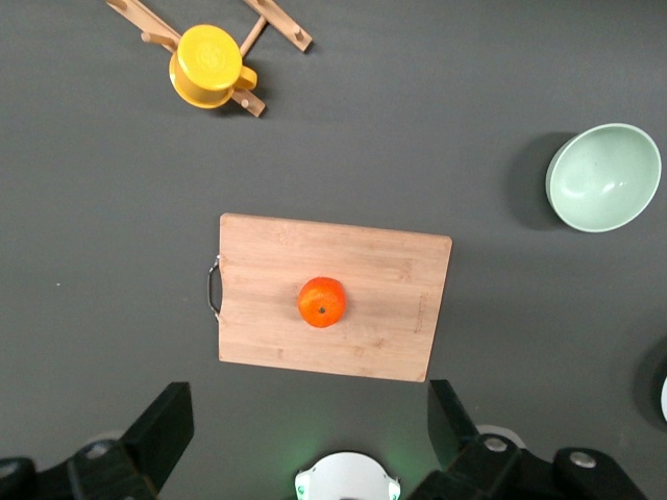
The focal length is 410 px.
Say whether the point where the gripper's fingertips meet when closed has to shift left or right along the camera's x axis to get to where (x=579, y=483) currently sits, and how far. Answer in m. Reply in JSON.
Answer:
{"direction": "right", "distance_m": 0.064}

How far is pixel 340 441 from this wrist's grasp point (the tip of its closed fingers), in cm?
59.2

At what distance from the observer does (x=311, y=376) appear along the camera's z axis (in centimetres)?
65.9

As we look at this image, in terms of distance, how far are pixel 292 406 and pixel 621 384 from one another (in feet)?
1.769

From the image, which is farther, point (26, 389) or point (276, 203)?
point (26, 389)

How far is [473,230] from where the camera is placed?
58.1 cm

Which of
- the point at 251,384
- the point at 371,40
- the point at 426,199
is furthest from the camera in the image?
the point at 251,384

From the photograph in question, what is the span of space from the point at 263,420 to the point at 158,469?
1.996 ft

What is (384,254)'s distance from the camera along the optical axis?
22.88 inches

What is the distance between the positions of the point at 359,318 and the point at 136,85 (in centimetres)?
44.7

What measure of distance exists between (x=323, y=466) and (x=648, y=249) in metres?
0.614

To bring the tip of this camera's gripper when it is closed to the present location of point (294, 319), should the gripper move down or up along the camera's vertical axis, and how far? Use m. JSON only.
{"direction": "down", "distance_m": 0.037}

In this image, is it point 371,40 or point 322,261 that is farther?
point 322,261

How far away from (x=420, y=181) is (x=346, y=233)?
0.414 ft

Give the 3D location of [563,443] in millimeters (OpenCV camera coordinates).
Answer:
(388, 324, 685)

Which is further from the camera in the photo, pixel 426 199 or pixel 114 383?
pixel 114 383

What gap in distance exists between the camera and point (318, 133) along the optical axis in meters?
0.547

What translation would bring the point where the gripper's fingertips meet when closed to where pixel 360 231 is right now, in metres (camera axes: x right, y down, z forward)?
(0.043, -0.094, 0.409)

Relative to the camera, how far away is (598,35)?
503mm

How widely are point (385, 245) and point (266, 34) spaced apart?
0.318 meters

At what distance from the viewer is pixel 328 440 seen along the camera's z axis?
2.284 ft

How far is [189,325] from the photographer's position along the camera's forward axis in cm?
63.7

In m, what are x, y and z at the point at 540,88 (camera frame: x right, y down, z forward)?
(0.266, -0.217, 0.523)

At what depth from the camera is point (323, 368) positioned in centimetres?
64.1

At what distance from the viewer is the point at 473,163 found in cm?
55.3

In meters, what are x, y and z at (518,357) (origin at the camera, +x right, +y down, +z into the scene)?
(0.289, 0.165, 0.639)

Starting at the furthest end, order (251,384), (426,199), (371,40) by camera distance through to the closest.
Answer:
(251,384), (426,199), (371,40)
